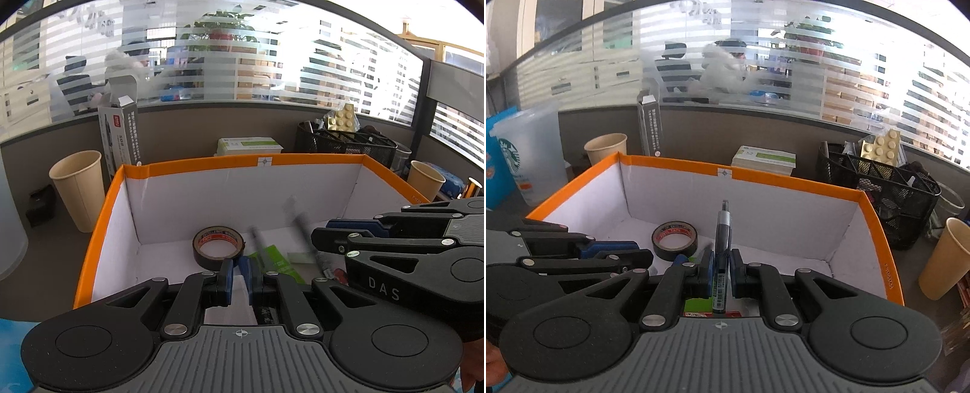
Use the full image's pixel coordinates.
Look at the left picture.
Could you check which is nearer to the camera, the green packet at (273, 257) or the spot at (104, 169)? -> The green packet at (273, 257).
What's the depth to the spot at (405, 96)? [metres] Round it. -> ~0.41 metres.
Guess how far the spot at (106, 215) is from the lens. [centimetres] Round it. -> ~14 centimetres.
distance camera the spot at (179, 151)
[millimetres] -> ~354 millimetres.
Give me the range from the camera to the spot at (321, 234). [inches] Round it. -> ~6 inches.
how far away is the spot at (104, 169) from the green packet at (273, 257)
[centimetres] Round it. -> ~30 centimetres.
